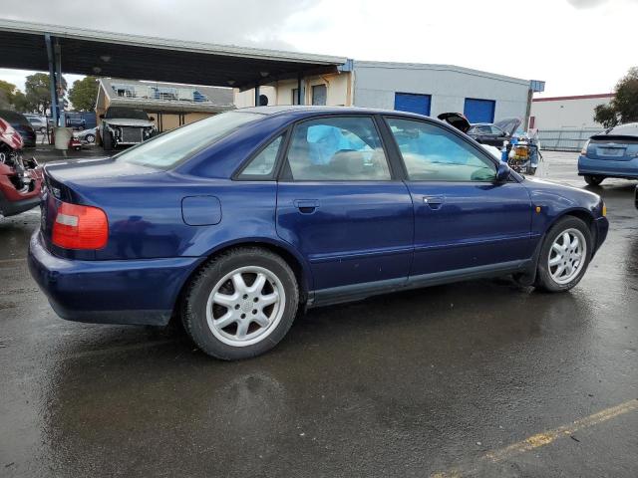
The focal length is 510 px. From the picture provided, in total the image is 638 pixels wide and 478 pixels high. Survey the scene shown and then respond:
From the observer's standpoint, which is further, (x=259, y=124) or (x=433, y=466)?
(x=259, y=124)

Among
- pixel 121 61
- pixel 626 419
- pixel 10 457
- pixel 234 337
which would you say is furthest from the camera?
pixel 121 61

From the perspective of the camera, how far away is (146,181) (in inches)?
114

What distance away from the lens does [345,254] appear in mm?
3396

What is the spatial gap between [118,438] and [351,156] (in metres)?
2.20

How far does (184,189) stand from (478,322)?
242 centimetres

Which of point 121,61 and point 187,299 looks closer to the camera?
point 187,299

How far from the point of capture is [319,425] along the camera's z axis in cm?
255

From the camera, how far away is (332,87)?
2253cm

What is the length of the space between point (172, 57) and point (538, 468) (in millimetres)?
20662

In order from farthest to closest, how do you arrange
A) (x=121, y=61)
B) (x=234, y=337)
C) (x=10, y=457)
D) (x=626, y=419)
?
(x=121, y=61) → (x=234, y=337) → (x=626, y=419) → (x=10, y=457)

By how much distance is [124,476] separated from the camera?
7.04ft

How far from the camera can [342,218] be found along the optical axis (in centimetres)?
333

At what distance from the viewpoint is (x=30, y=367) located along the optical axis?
3.03 metres

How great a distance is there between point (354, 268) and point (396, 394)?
3.02 feet

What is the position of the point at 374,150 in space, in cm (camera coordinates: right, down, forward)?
(39, -62, 363)

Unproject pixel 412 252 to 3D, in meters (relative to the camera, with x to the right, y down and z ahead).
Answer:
(0.66, 0.10, 3.65)

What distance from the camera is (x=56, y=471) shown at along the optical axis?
85.0 inches

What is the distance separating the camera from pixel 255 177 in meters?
3.15

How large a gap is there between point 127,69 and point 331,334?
77.8 feet

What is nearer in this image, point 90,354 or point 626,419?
point 626,419

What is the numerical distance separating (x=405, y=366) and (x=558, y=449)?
1.00 m

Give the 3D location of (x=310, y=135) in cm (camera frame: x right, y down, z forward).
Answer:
(-6, -68, 340)
